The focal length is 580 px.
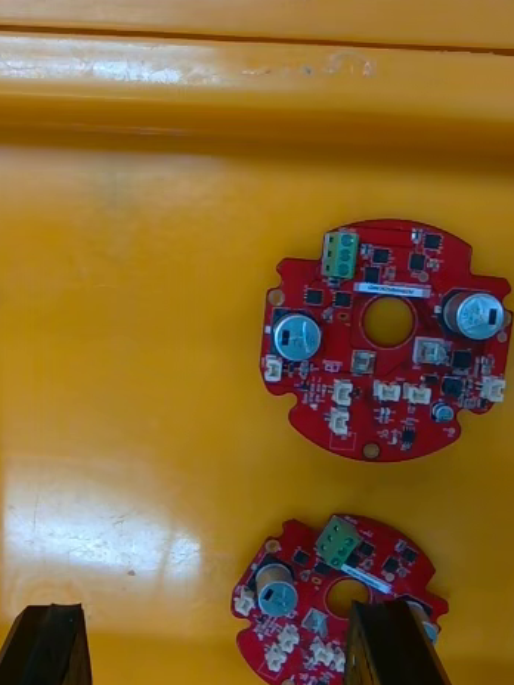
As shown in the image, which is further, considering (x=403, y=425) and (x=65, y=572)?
(x=65, y=572)

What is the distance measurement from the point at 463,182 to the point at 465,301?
0.146 ft

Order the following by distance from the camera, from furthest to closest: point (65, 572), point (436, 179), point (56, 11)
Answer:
point (65, 572) > point (436, 179) > point (56, 11)

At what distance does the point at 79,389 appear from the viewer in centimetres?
23.4

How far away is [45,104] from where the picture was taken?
0.153 meters

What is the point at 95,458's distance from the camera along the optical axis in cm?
24.4

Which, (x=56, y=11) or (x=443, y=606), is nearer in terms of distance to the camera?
(x=56, y=11)

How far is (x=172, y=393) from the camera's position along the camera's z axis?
235 mm

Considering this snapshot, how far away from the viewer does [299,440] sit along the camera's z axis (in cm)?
24.1

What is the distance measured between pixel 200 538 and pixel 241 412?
63mm

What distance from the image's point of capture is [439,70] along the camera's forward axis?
0.143 m

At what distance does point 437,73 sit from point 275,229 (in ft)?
0.282

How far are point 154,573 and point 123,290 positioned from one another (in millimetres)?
131

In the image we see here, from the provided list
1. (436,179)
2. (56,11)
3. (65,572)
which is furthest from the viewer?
(65,572)

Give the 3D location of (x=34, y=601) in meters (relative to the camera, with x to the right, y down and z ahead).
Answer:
(-0.105, 0.123, 0.266)

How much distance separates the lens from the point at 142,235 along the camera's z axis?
21.7 centimetres

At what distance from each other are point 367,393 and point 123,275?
10.3 centimetres

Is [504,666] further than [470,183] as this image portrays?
Yes

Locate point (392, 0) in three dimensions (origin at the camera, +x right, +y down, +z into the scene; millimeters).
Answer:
(32, -81, 139)

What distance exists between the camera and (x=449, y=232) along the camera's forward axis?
0.714 feet

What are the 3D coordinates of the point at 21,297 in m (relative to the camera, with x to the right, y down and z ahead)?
(-0.093, -0.018, 0.224)

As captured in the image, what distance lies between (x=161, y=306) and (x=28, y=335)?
0.183 ft

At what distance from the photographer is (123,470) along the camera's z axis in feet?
0.804
